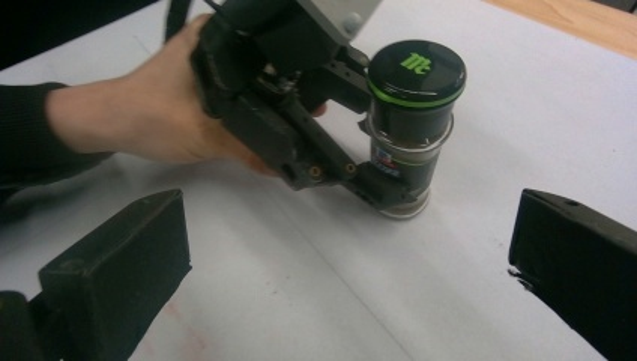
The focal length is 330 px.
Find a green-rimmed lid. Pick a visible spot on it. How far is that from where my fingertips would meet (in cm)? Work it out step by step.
Where the fingertips would meet: pixel (343, 199), depth ≈ 11.2 cm
Green-rimmed lid: pixel (416, 72), depth ≈ 13.3 cm
Ahead = object depth - fingertip depth = 13.3 - 11.2 = 2.1 cm
Right of the fingertips ≈ 3.2 cm
Down from the fingertips ≈ -5.0 cm
Total distance = √(ahead² + right² + down²) = √(2.1² + 3.2² + (-5.0)²) = 6.3 cm
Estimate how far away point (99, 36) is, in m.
0.38
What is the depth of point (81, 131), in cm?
18.2
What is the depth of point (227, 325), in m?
0.19
